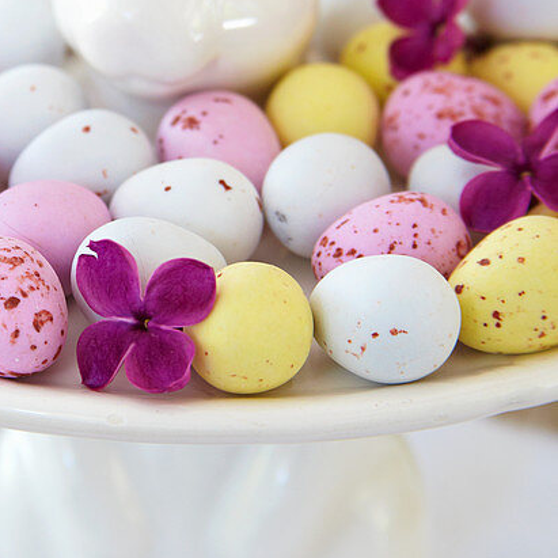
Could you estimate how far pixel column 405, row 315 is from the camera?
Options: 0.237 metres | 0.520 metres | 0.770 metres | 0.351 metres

0.351 metres

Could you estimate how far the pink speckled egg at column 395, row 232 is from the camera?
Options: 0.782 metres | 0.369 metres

0.369 metres

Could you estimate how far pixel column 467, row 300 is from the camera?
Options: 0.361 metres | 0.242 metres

0.361 metres

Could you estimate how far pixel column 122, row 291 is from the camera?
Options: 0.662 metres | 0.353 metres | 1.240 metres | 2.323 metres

0.353 metres

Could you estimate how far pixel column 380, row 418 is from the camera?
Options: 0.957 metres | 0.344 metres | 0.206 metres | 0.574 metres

0.344 metres

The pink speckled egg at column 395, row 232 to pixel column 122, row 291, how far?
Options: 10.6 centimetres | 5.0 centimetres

5.0 centimetres

